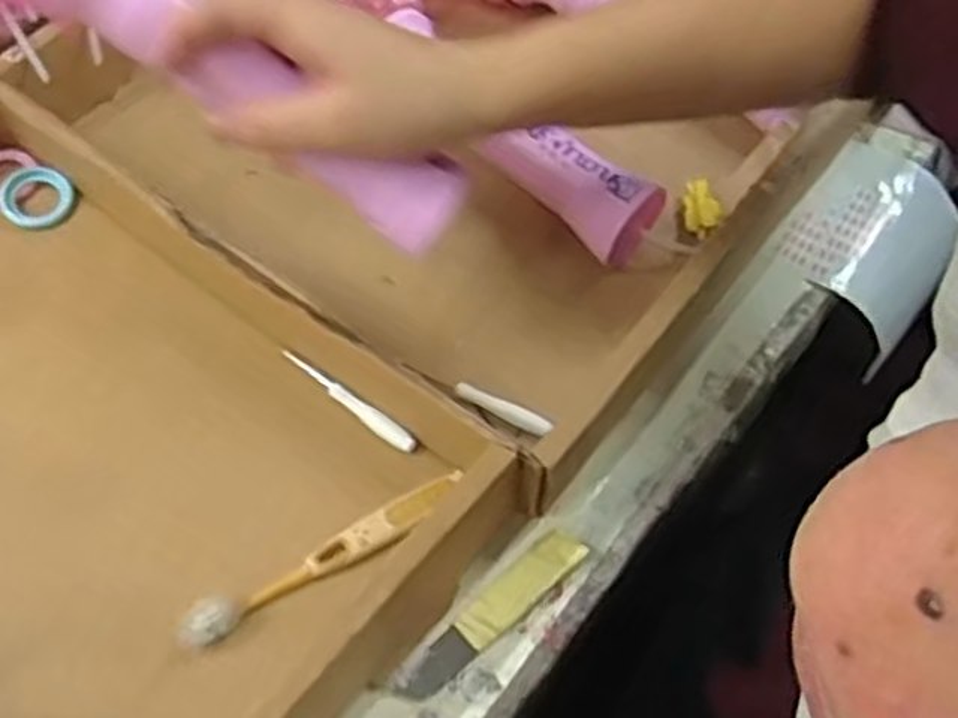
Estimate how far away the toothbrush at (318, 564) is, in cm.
44.5
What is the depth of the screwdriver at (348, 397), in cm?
48.9
